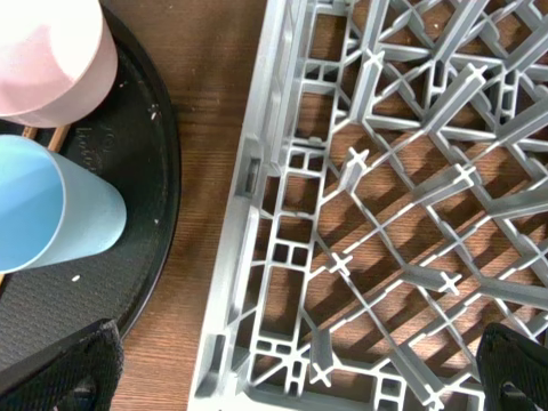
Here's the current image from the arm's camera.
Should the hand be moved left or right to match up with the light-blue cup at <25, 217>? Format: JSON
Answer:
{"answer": "left"}
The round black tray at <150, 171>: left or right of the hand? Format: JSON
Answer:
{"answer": "left"}
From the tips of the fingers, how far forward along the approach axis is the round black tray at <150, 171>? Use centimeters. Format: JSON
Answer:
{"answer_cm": 19.8}
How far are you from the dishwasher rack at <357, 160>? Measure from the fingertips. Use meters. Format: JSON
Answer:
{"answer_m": 0.111}
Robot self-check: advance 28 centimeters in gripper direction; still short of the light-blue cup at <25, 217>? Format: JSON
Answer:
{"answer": false}
